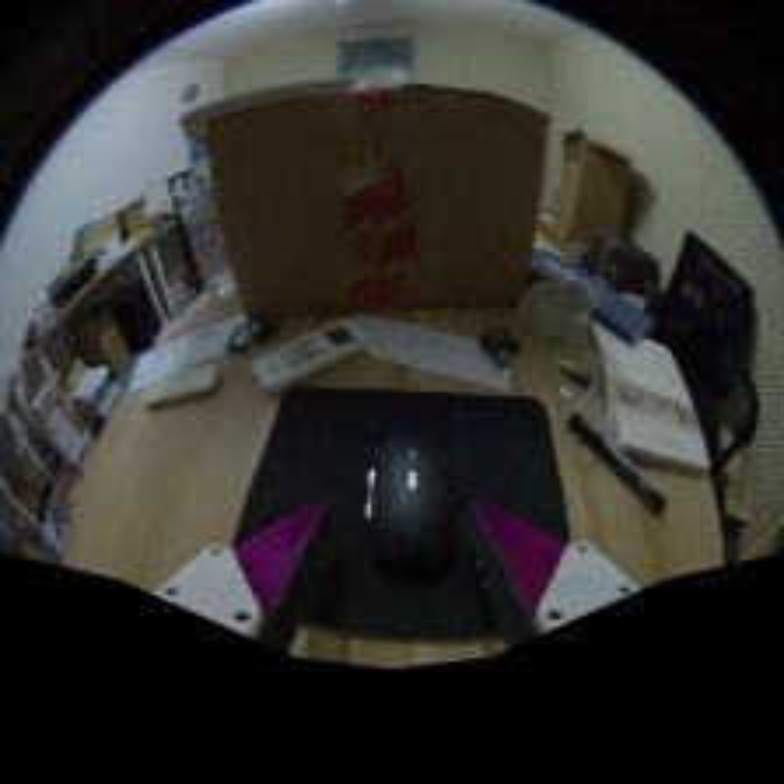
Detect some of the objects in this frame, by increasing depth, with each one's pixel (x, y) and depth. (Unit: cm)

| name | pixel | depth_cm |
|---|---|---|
| black computer mouse | [411, 509] | 17.5 |
| black marker pen | [600, 446] | 23.9 |
| black mouse pad | [320, 449] | 25.2 |
| cardboard box | [400, 197] | 29.3 |
| white remote control | [187, 383] | 30.3 |
| white remote control | [302, 358] | 31.8 |
| white paper sheet | [467, 358] | 34.2 |
| black cable | [257, 330] | 36.7 |
| white paper sheet | [208, 344] | 37.8 |
| cardboard box | [547, 229] | 179.2 |

